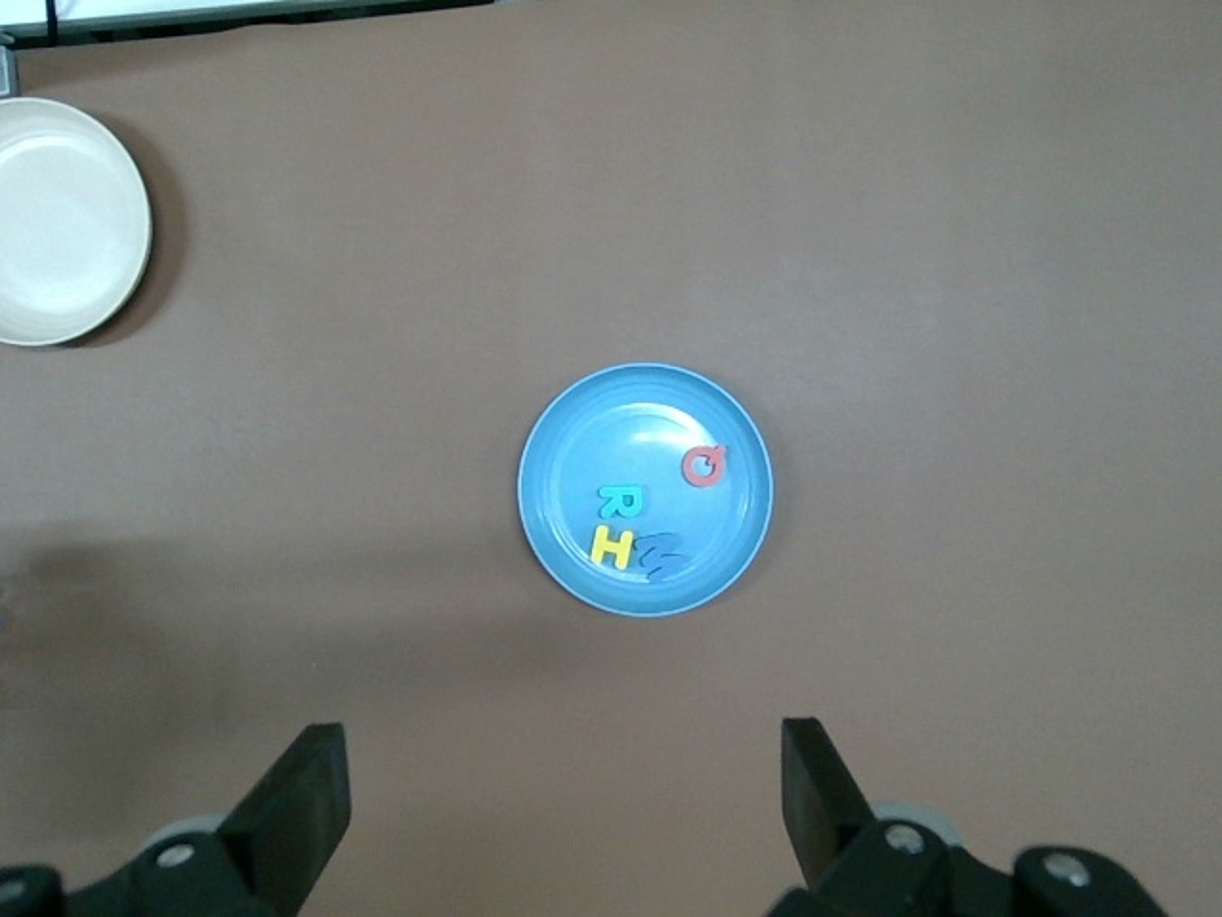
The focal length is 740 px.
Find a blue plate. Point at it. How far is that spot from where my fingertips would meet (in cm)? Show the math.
Where the fingertips would meet: at (566, 730), depth: about 16.4 cm
Blue plate: at (646, 469), depth: about 59.0 cm
Forward = object depth - fingertip depth = 59.0 - 16.4 = 42.6 cm
Right of the fingertips: about 3.6 cm
Down from the fingertips: about -5.4 cm
Distance = sqrt(forward^2 + right^2 + down^2) = sqrt(42.6^2 + 3.6^2 + (-5.4)^2) = 43.1 cm
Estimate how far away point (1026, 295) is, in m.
0.575
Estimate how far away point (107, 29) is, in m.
0.608
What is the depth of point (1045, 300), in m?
0.574
